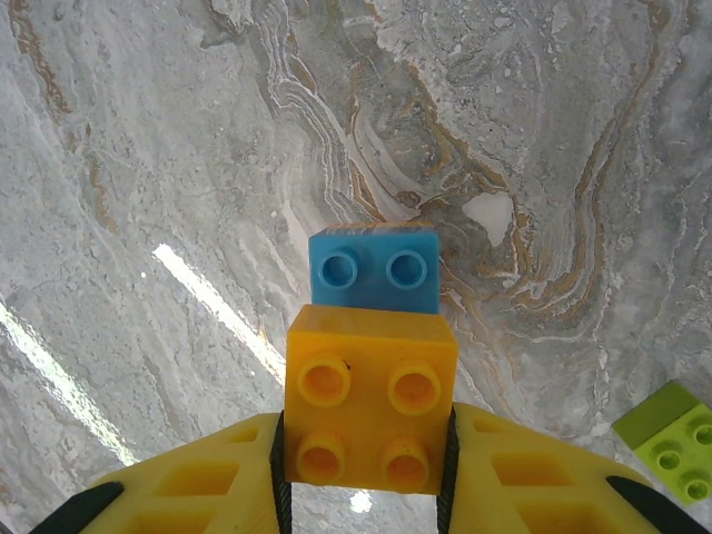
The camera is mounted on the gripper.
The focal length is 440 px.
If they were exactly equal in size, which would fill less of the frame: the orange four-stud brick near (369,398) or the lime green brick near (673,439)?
The lime green brick.

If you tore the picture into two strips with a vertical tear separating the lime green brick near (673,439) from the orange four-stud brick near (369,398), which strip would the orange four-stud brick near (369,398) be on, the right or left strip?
Left.

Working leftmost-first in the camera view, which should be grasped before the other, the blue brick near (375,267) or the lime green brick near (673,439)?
The blue brick.

